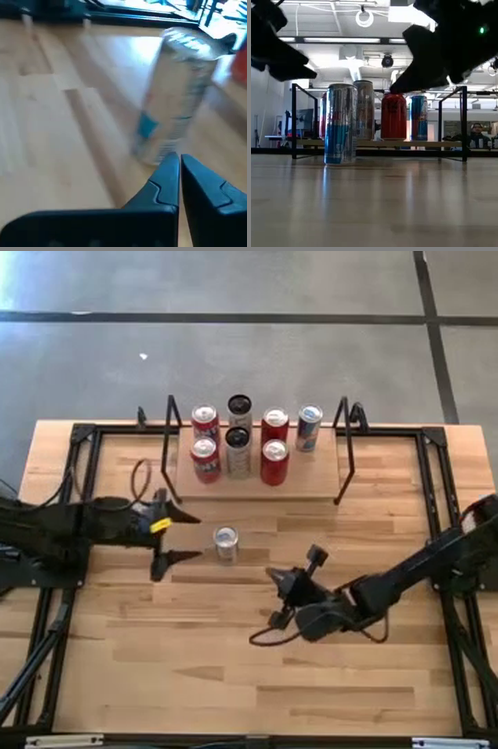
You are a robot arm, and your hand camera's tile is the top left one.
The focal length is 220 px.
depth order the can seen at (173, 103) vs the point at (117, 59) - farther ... point at (117, 59)
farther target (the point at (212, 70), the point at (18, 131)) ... point at (18, 131)
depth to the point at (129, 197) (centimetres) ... 21.7
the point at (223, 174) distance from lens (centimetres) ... 25.4
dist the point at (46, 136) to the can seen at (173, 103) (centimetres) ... 14.5
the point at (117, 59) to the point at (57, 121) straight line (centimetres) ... 18.8
